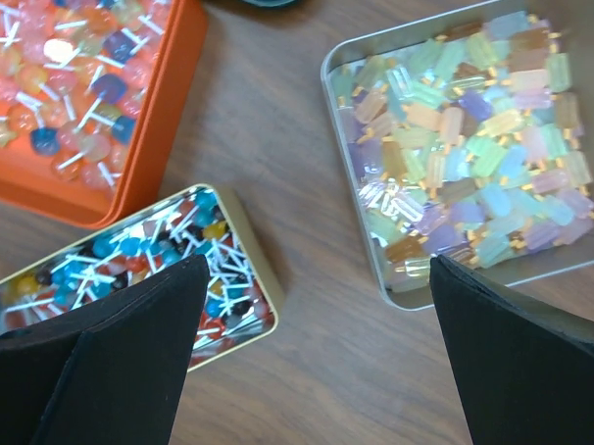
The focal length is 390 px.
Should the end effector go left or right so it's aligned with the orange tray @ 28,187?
Left

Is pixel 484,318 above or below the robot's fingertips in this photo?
Below

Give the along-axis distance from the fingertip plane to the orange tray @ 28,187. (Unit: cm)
13.2 centimeters

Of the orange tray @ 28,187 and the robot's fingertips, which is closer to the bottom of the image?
The robot's fingertips

